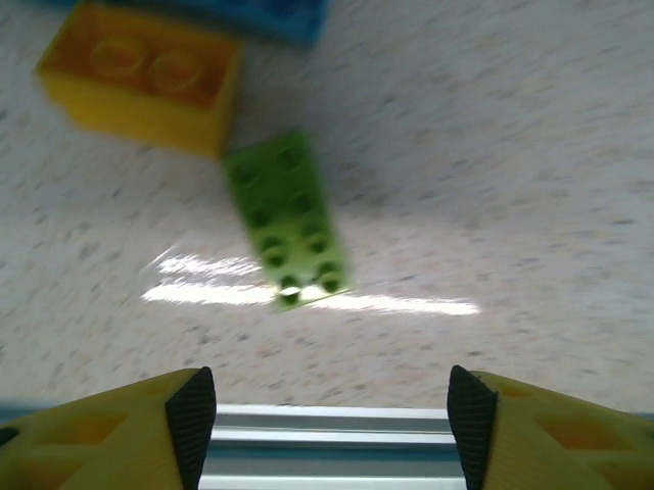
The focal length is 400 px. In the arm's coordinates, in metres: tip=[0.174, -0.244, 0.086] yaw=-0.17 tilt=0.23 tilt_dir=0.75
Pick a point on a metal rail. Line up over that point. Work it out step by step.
Metal rail: at (327, 430)
Where the gripper would land: (309, 288)
Error right in the image ≈ 0.009 m
Error up in the image ≈ -0.081 m
Image right, in the arm's axes = (cos(yaw), sin(yaw)) = (cos(-0.17), sin(-0.17)) = (0.986, -0.169)
Image up, in the arm's axes = (-sin(yaw), cos(yaw)) = (0.169, 0.986)
Move = error right × image right + error up × image up = 0.009 × (0.986, -0.169) + (-0.081) × (0.169, 0.986) = (-0.005, -0.081) m
New position = tip + move = (0.174, -0.244) + (-0.005, -0.081) = (0.169, -0.325) m
Length of the move = √((-0.005)² + (-0.081)²) = 0.081 m
Already lined up (within 0.02 m)? 0.081 ≥ 0.02, so no
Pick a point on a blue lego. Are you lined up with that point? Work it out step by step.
Blue lego: at (271, 15)
Where the gripper would land: (309, 288)
Error right in the image ≈ -0.011 m
Error up in the image ≈ 0.092 m
Image right, in the arm's axes = (cos(yaw), sin(yaw)) = (cos(-0.17), sin(-0.17)) = (0.986, -0.169)
Image up, in the arm's axes = (-sin(yaw), cos(yaw)) = (0.169, 0.986)
Move = error right × image right + error up × image up = -0.011 × (0.986, -0.169) + 0.092 × (0.169, 0.986) = (0.005, 0.093) m
New position = tip + move = (0.174, -0.244) + (0.005, 0.093) = (0.179, -0.151) m
Length of the move = √(0.005² + 0.093²) = 0.093 m
Lined up (within 0.02 m)? 0.093 ≥ 0.02, so no
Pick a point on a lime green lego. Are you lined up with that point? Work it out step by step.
Lime green lego: at (287, 218)
Where the gripper would land: (309, 288)
Error right in the image ≈ -0.008 m
Error up in the image ≈ 0.027 m
Image right, in the arm's axes = (cos(yaw), sin(yaw)) = (cos(-0.17), sin(-0.17)) = (0.986, -0.169)
Image up, in the arm's axes = (-sin(yaw), cos(yaw)) = (0.169, 0.986)
Move = error right × image right + error up × image up = -0.008 × (0.986, -0.169) + 0.027 × (0.169, 0.986) = (-0.003, 0.028) m
New position = tip + move = (0.174, -0.244) + (-0.003, 0.028) = (0.171, -0.216) m
Length of the move = √((-0.003)² + 0.028²) = 0.028 m
Lined up (within 0.02 m)? 0.028 ≥ 0.02, so no
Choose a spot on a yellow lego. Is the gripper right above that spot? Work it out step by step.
Yellow lego: at (144, 86)
Where the gripper would land: (309, 288)
Error right in the image ≈ -0.047 m
Error up in the image ≈ 0.071 m
Image right, in the arm's axes = (cos(yaw), sin(yaw)) = (cos(-0.17), sin(-0.17)) = (0.986, -0.169)
Image up, in the arm's axes = (-sin(yaw), cos(yaw)) = (0.169, 0.986)
Move = error right × image right + error up × image up = -0.047 × (0.986, -0.169) + 0.071 × (0.169, 0.986) = (-0.034, 0.078) m
New position = tip + move = (0.174, -0.244) + (-0.034, 0.078) = (0.140, -0.166) m
Length of the move = √((-0.034)² + 0.078²) = 0.085 m
Lined up (within 0.02 m)? 0.085 ≥ 0.02, so no
